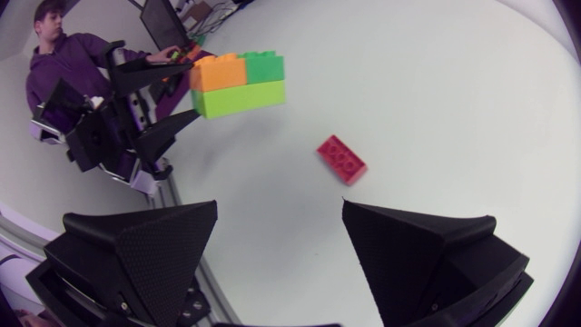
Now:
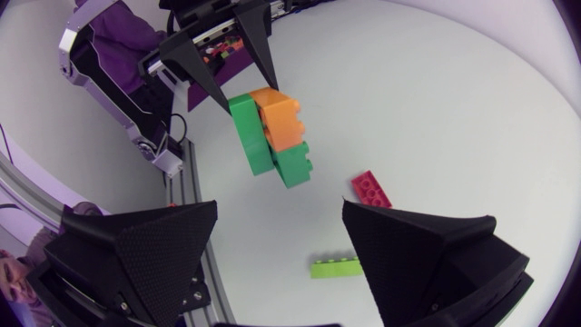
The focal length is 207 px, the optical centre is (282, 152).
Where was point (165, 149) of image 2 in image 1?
[140, 171]
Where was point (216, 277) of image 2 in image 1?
[213, 285]
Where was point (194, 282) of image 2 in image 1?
[192, 293]
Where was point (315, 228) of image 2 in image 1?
[293, 209]
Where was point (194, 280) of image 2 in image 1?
[191, 290]
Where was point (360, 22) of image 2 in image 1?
out of view
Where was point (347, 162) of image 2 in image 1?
[311, 134]
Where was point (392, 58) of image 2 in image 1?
[339, 23]
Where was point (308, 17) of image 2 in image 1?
[253, 10]
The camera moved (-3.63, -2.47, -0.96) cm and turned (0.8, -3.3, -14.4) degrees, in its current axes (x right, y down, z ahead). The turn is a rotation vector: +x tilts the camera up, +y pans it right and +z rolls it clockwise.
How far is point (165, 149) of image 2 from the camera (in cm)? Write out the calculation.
In image 1: (140, 171)
Lens distortion: too large to triangulate
Depth by eye: about 41.9 cm
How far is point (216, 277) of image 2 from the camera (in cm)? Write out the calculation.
In image 1: (213, 285)
Lens distortion: too large to triangulate
Depth by eye: about 28.7 cm
